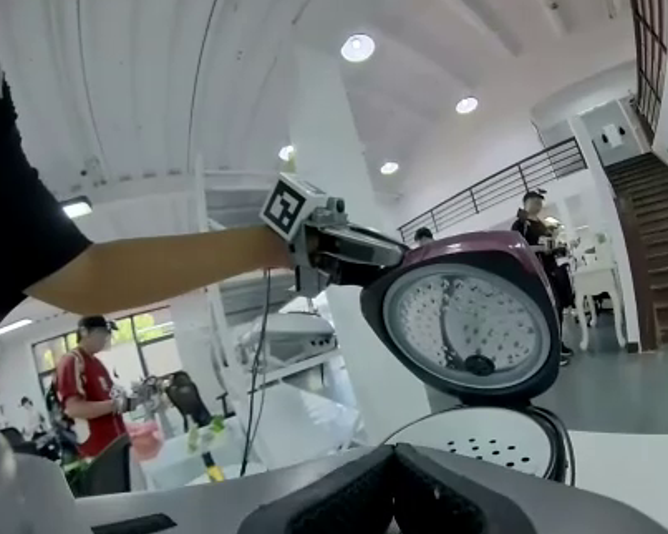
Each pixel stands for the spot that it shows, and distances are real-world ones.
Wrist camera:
The distance of point (609, 330) from point (416, 383) is about 2.70 m.
Measured from the camera, point (319, 420) is 1.29 m away.
Of point (624, 249) and point (532, 168), the lower depth value goes to point (624, 249).
Point (416, 383) is at a depth of 0.95 m.
In terms of distance to the camera, between point (609, 330) and point (319, 234) the larger belongs to point (609, 330).
